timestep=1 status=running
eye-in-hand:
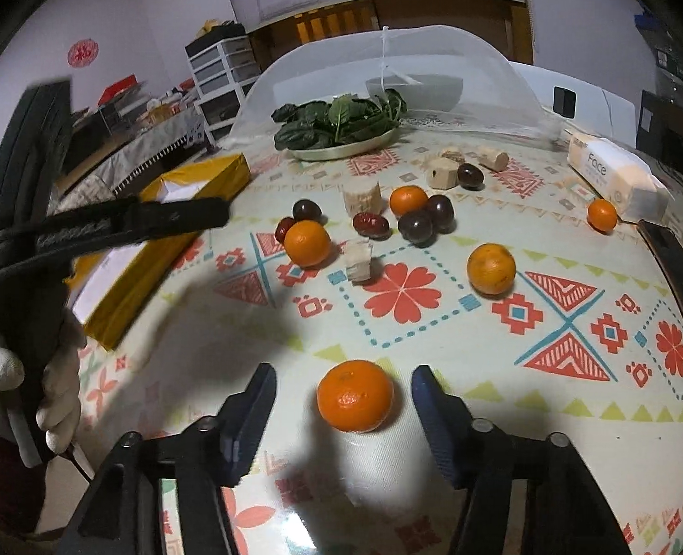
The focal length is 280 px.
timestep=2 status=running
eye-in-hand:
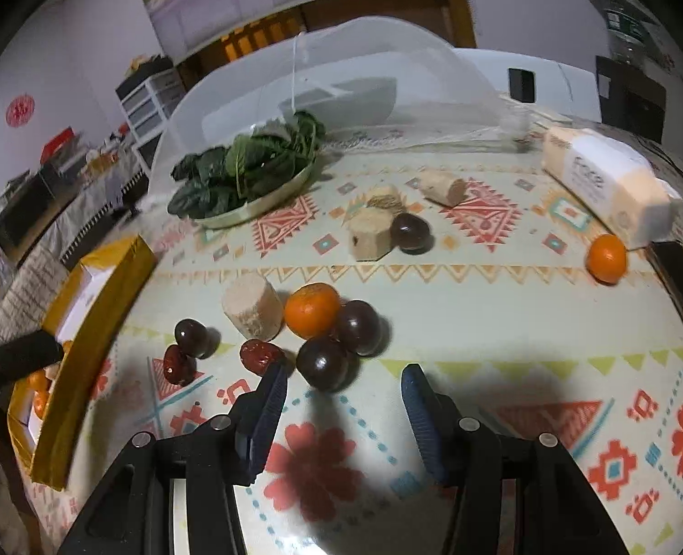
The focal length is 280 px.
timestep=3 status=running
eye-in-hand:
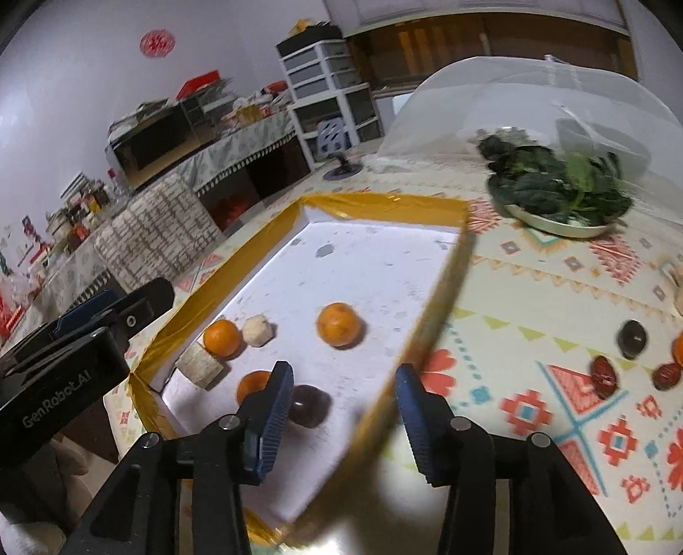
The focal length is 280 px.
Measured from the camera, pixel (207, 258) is 430 mm away.
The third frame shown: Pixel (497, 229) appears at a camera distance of 270 mm.
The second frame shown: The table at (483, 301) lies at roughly 152 mm from the camera.
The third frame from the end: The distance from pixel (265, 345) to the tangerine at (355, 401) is 89 mm.
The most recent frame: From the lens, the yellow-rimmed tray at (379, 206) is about 316 mm away.
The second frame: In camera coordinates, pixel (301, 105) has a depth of 310 mm.
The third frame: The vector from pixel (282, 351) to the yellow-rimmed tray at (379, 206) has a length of 194 mm.
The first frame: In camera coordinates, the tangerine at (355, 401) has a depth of 110 mm.
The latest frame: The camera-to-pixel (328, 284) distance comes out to 277 mm.
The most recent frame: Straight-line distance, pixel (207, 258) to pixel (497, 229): 425 mm.
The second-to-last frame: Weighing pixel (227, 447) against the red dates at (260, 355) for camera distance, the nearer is pixel (227, 447).
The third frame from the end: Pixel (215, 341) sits 189 mm from the camera.
